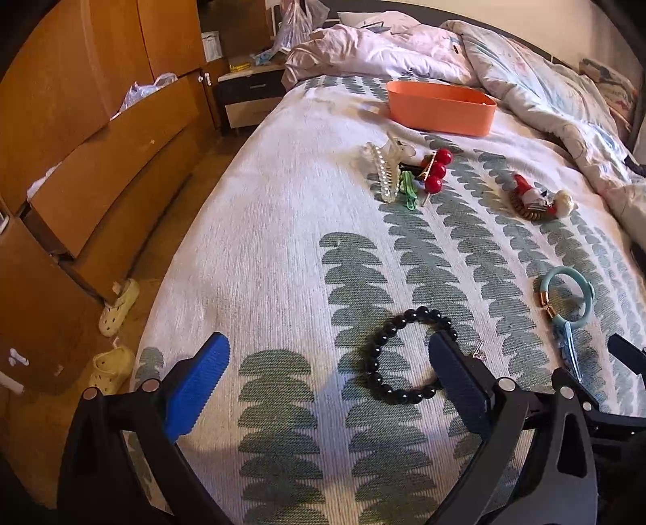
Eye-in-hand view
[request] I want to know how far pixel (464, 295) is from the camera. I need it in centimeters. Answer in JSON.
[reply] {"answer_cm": 17.3}
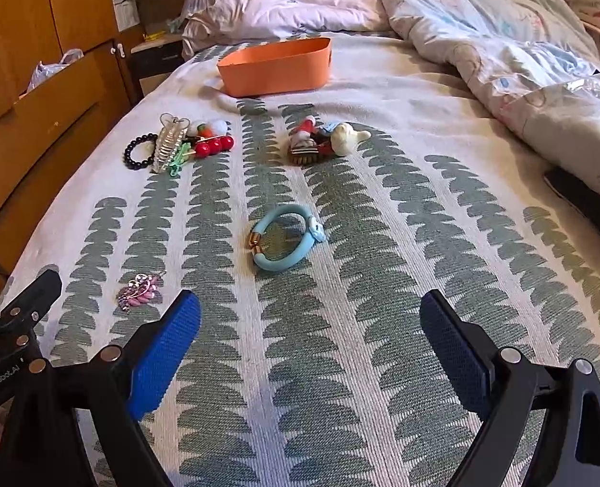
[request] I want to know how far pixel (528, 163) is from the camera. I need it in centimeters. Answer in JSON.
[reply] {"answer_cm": 28.8}
